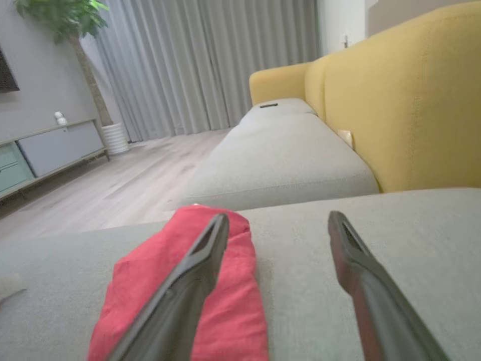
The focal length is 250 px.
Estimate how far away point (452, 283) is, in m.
0.245
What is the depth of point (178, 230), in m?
0.255
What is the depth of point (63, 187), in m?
2.166
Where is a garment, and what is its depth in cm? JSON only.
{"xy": [231, 339], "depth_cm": 19.6}
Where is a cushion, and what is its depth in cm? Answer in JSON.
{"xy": [282, 162], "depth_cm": 72.0}
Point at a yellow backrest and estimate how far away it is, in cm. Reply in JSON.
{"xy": [438, 86], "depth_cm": 47.8}
